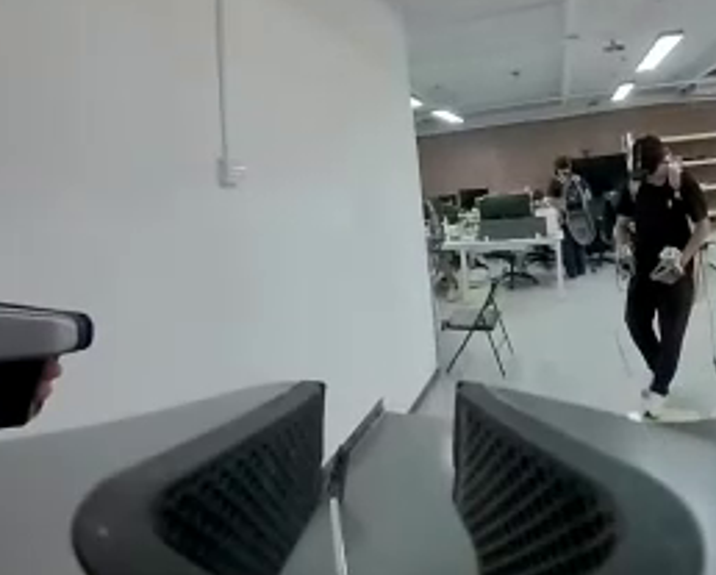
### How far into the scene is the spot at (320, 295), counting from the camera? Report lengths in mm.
1855 mm

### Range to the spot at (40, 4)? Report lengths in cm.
70.4 cm

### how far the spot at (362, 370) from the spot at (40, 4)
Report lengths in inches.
77.6 in

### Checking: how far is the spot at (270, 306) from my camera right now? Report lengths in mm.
1559 mm

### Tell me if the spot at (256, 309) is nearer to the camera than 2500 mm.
yes

